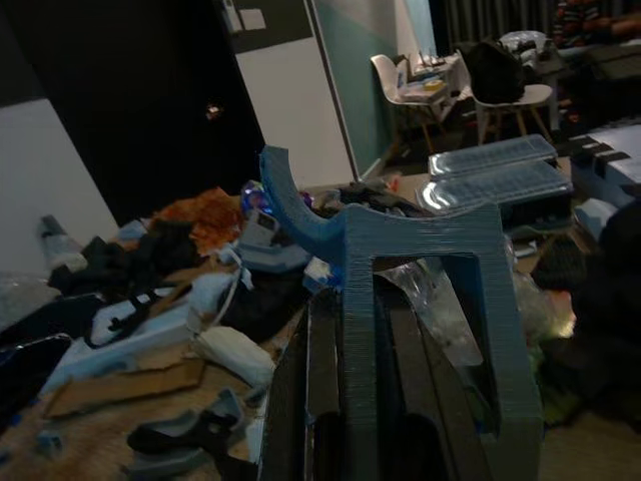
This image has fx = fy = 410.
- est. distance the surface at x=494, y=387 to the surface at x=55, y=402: 418 mm.
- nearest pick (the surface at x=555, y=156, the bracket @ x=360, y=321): The bracket @ x=360, y=321.
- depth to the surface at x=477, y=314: 90 mm.
